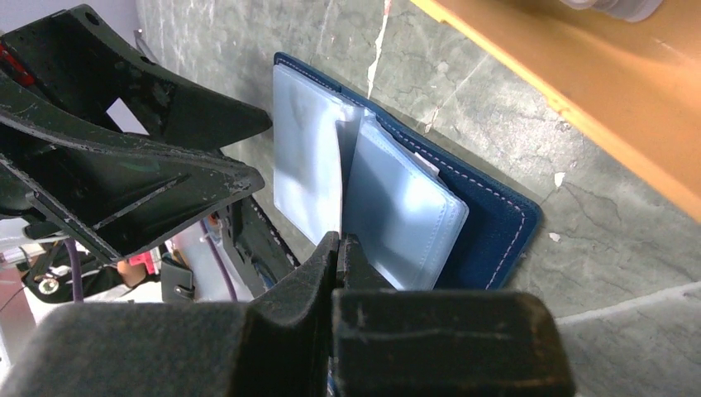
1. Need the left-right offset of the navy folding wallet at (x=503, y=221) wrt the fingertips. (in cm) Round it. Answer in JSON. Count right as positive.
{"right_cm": 5}
